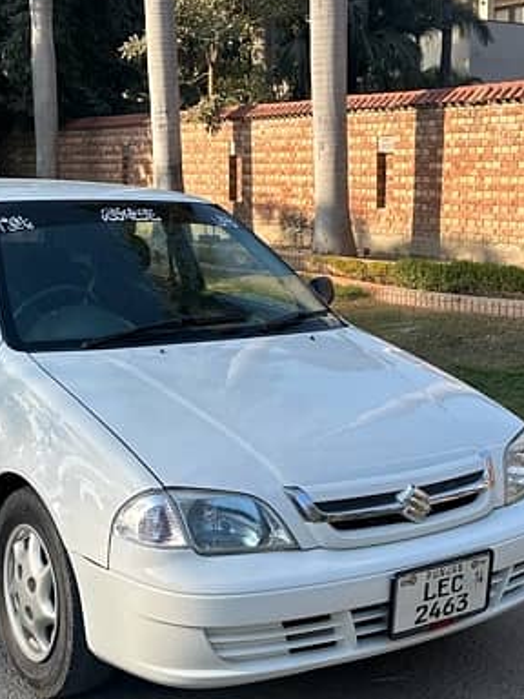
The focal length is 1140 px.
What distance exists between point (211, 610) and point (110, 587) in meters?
0.32

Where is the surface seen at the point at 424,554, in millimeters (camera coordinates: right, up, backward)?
(469, -588, -3381)

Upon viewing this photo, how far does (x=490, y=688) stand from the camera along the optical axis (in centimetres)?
382

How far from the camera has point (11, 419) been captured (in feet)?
12.5

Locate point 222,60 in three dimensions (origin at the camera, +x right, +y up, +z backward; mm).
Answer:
(-708, 5240, -20335)

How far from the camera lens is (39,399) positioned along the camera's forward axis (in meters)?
3.74

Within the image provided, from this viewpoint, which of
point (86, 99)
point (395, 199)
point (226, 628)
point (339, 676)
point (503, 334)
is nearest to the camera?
point (226, 628)

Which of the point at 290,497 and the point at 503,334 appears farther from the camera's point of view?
the point at 503,334

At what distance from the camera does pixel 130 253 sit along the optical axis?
473cm

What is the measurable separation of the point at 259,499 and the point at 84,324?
132 centimetres

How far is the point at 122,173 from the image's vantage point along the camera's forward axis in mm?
22834

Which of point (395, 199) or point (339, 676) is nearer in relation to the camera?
point (339, 676)

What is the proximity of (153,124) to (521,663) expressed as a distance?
13828 millimetres

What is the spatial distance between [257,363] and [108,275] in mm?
848

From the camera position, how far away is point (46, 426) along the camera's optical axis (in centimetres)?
363

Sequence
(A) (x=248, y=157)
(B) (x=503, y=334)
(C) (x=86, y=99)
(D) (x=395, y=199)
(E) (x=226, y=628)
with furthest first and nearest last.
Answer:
(C) (x=86, y=99) → (A) (x=248, y=157) → (D) (x=395, y=199) → (B) (x=503, y=334) → (E) (x=226, y=628)

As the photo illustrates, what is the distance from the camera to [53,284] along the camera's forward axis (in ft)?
14.6

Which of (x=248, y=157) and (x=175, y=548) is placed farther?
(x=248, y=157)

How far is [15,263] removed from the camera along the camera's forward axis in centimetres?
447

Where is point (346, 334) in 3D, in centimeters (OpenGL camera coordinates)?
(34, 7, -467)

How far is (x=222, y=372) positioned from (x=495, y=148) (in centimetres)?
1126

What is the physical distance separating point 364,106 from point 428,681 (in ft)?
43.6

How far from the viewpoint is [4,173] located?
2840cm
